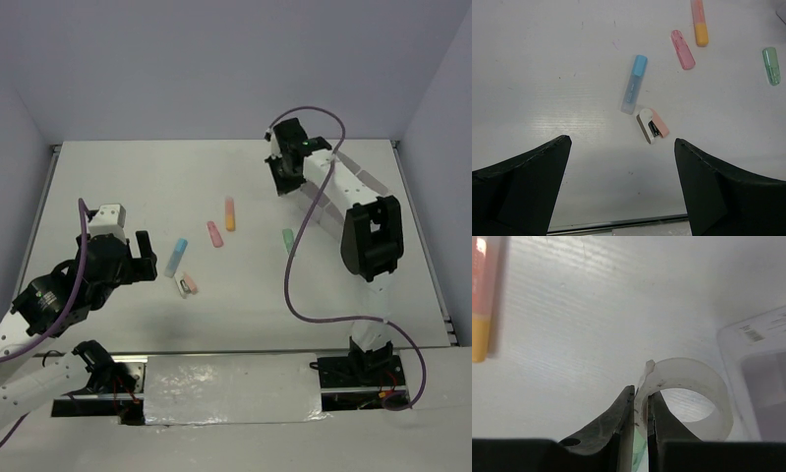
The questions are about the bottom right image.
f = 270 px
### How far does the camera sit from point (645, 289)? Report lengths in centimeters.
22.1 cm

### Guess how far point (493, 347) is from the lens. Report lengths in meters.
0.251 m

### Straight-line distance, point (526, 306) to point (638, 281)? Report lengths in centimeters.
9.7 cm

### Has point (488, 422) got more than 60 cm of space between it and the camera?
no

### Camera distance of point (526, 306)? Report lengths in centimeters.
23.5 cm

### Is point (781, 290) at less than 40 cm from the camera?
yes

